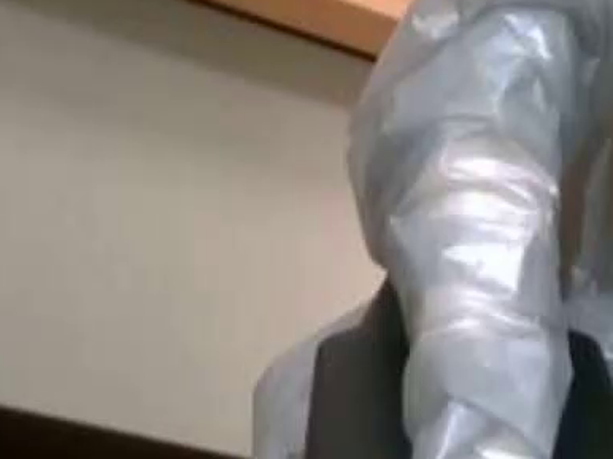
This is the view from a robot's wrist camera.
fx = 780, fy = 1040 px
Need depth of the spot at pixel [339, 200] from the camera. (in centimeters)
33.0 centimeters.

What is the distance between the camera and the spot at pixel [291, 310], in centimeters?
34.2 centimeters.

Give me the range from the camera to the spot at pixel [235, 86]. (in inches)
12.5 inches.

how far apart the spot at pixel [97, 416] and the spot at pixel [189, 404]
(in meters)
0.040 meters.

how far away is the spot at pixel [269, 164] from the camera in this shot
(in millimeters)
326 millimeters.

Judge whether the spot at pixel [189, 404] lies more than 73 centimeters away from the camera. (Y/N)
N.

